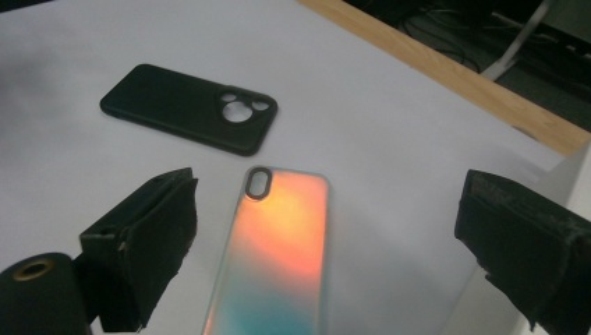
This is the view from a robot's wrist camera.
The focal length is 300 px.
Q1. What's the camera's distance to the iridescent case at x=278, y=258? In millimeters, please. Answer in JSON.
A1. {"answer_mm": 226}

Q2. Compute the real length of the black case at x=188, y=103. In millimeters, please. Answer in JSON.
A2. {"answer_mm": 162}

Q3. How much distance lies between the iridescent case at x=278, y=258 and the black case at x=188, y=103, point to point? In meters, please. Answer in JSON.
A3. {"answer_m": 0.175}

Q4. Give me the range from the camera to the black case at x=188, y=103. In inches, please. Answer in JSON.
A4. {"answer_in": 11.7}

